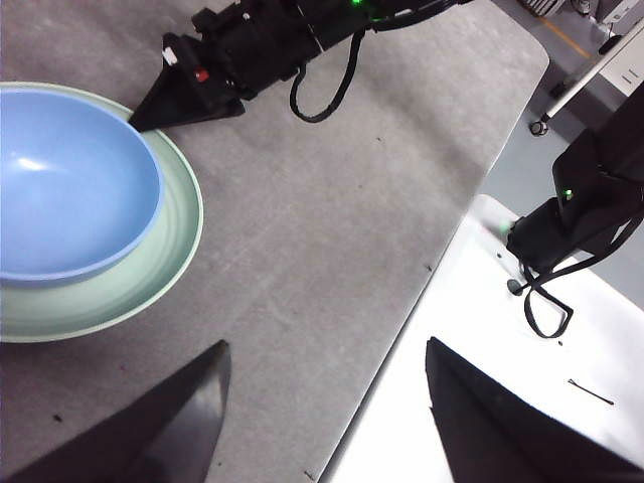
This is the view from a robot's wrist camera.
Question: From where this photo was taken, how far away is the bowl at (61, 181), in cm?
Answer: Depth: 32 cm.

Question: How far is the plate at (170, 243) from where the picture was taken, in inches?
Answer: I'd estimate 13 in.

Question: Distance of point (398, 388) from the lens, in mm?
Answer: I'd say 368 mm.

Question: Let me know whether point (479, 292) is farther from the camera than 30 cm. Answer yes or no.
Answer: Yes

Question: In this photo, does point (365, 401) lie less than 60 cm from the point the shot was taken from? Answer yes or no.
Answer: Yes

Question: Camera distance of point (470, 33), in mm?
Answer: The depth is 745 mm.

